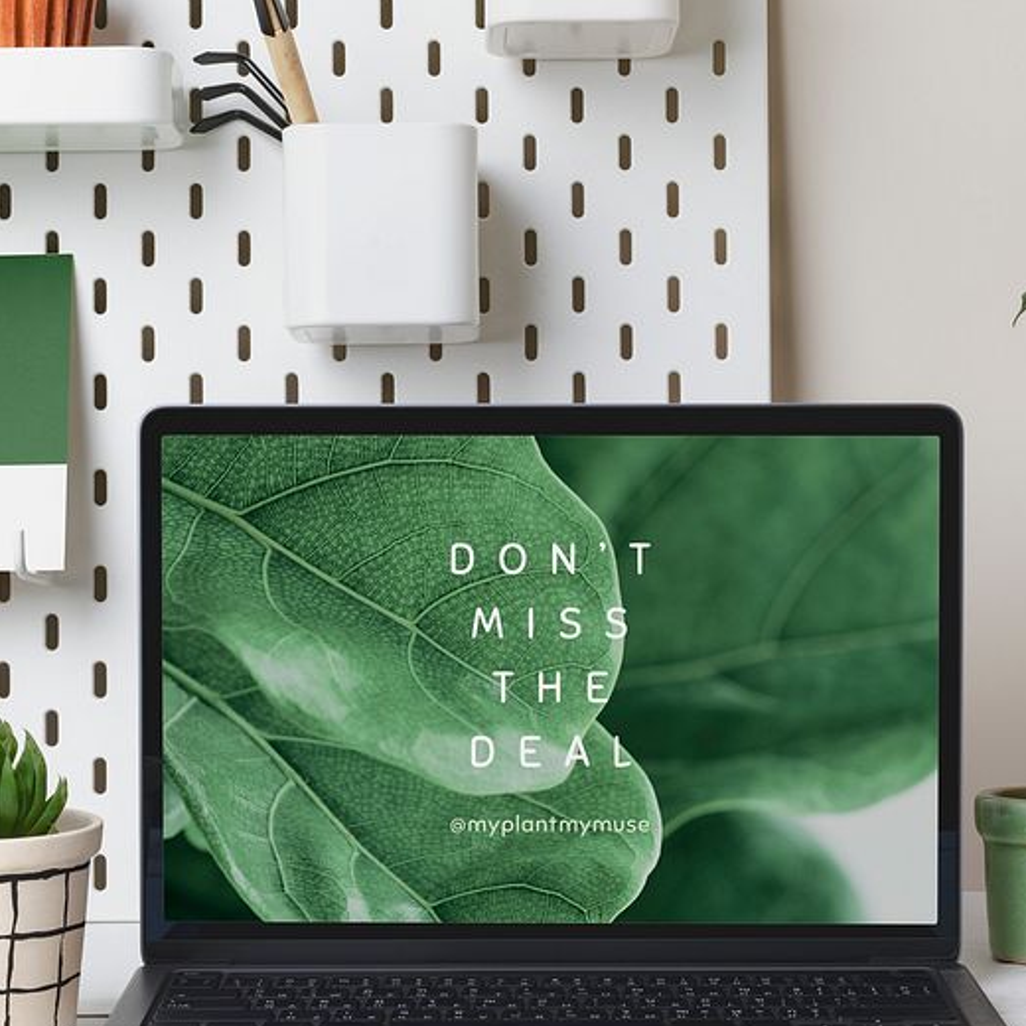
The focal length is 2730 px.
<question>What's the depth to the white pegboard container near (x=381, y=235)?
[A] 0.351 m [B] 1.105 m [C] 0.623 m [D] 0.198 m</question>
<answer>[B]</answer>
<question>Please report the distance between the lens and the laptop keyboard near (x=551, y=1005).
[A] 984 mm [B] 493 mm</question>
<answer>[A]</answer>
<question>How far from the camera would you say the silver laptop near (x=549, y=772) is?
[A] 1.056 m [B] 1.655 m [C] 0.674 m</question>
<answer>[A]</answer>
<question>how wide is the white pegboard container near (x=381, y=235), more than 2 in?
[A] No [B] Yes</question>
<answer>[B]</answer>
